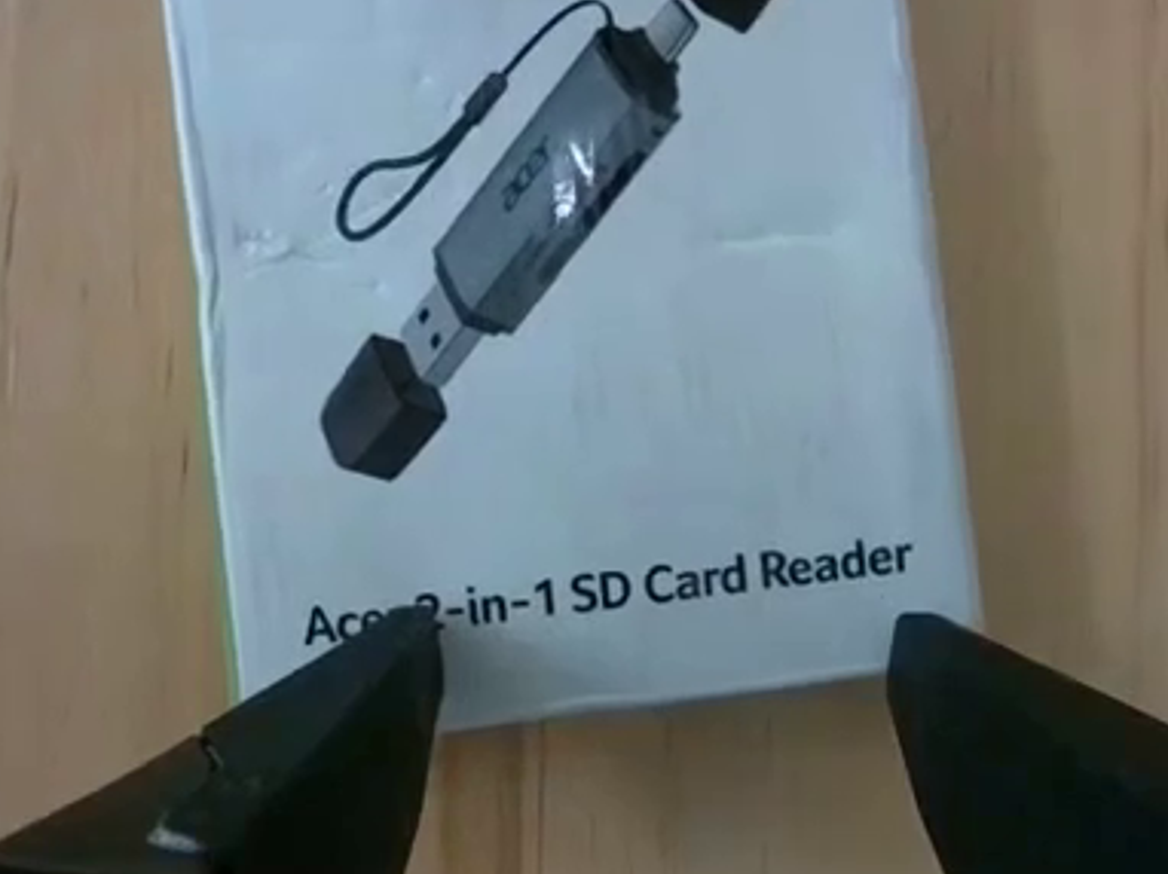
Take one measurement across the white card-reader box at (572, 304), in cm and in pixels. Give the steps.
Physical size: about 8.1 cm
Endpoints: (206, 344), (933, 266)
Apparent size = sqrt((933 - 206)^2 + (344 - 266)^2) = 731 px
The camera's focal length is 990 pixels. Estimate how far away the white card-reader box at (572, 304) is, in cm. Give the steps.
Distance from the camera = focal length * physical size / apparent size = 990 * 8.1 / 731 = 11.0 cm
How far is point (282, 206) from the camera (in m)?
0.111
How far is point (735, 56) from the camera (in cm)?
11.2
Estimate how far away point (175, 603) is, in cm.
11.0
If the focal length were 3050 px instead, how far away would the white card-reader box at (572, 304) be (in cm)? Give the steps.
Distance from the camera = focal length * physical size / apparent size = 3050 * 8.1 / 731 = 33.8 cm
